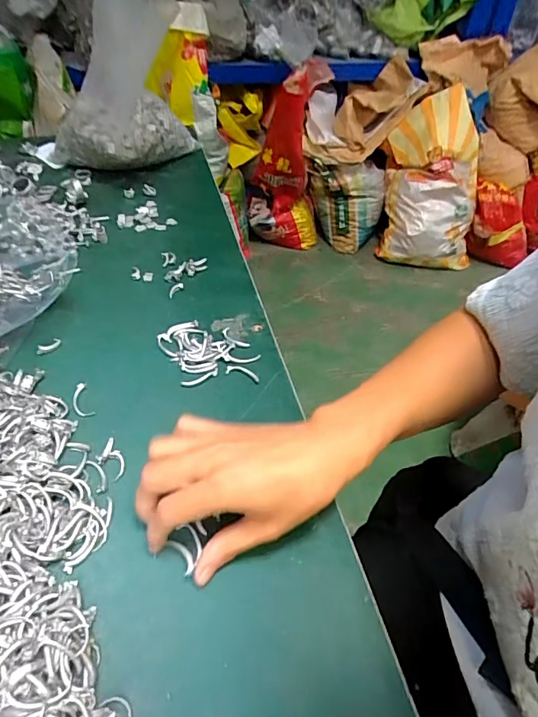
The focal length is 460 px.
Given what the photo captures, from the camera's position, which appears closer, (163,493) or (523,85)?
(163,493)

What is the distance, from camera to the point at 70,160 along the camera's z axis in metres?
0.60

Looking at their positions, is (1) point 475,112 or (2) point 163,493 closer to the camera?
(2) point 163,493

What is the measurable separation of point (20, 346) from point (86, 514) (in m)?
0.18

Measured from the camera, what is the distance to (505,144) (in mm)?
1647

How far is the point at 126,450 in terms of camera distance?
332 mm

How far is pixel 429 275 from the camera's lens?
178.3 cm

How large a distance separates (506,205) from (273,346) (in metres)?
1.67

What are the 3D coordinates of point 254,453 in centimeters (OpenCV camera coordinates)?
(-0.8, 5.5, 26.7)

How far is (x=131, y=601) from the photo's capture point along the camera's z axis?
26.7 centimetres

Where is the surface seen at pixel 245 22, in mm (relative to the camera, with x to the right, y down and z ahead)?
(-75, -1090, 1498)

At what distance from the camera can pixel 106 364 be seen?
39.0 centimetres

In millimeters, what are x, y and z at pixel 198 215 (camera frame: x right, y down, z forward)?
(-81, -164, 531)

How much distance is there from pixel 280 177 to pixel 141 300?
4.208 feet

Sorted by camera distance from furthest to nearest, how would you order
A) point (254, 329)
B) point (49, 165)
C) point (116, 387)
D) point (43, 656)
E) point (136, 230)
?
point (49, 165) → point (136, 230) → point (254, 329) → point (116, 387) → point (43, 656)

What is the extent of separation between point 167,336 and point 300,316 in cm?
117.0

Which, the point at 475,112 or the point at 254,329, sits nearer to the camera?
the point at 254,329

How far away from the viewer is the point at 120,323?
16.69 inches

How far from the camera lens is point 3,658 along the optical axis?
0.757 ft

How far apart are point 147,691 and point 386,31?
2.08 m

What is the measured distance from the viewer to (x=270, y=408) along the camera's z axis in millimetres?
370

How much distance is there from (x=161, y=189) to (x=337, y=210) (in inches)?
53.09

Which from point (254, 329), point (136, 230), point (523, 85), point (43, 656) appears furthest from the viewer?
point (523, 85)
